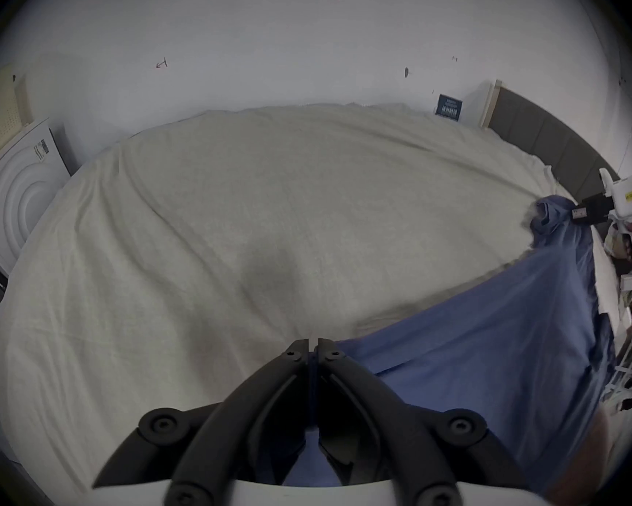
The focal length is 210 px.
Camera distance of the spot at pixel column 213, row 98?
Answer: ~578 millimeters
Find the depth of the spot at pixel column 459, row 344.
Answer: ~140 millimeters
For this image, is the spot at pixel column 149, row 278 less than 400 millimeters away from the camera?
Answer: Yes
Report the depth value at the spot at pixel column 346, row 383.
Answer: ~66 millimeters
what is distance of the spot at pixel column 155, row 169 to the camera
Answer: ~309 millimeters
